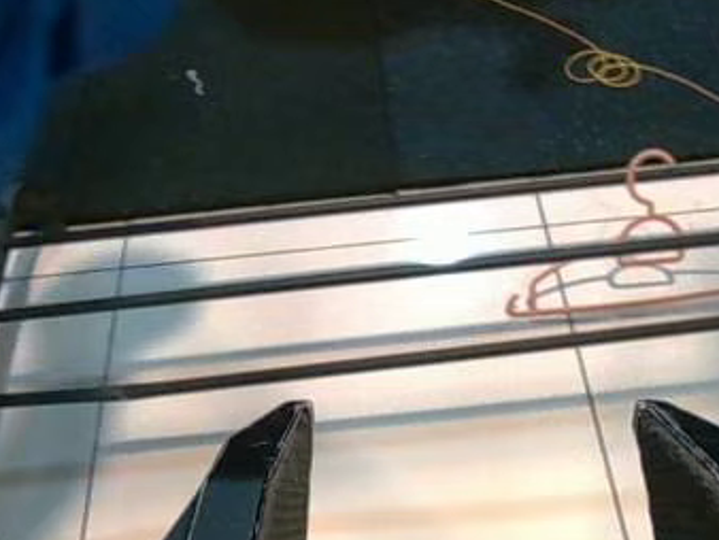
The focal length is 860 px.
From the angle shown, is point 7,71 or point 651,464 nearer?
point 651,464

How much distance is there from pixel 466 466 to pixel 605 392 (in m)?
0.183

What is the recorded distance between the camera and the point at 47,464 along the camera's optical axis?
0.943 meters

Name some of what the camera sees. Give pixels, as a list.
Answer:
- thin pink wire hanger [656,307]

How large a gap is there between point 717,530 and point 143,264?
108.1cm

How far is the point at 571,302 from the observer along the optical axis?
3.360 ft

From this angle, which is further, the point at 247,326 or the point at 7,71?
the point at 247,326

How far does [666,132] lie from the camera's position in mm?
1185

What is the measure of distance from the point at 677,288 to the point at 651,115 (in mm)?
303

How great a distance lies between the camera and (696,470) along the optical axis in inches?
3.49

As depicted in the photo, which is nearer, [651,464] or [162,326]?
[651,464]

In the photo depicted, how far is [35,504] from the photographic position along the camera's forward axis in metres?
0.915

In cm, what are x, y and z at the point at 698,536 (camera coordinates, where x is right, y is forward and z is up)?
(3.6, 8.7, -2.8)

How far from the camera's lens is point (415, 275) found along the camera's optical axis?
3.106 feet

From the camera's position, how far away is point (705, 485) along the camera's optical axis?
0.085 metres

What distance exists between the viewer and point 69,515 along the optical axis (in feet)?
2.967

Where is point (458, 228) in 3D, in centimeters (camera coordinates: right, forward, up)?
(13.3, 111.4, 5.5)

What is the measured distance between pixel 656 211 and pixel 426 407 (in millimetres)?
418
